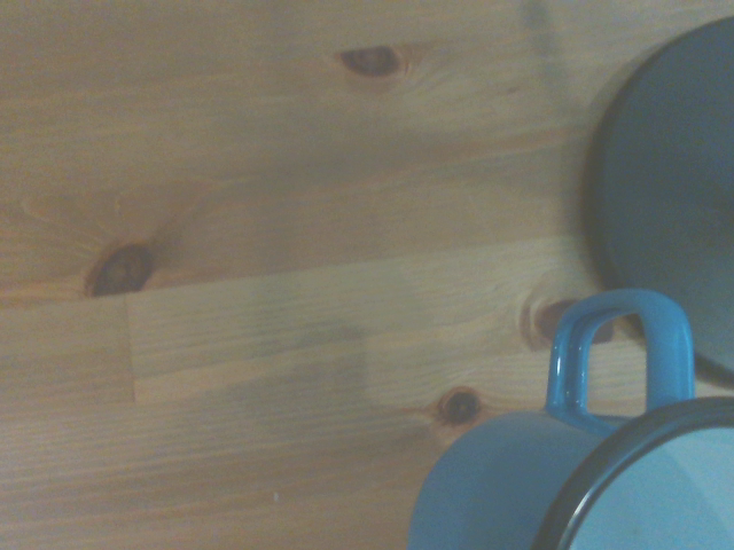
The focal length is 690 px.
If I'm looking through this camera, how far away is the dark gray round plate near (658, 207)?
about 28 centimeters
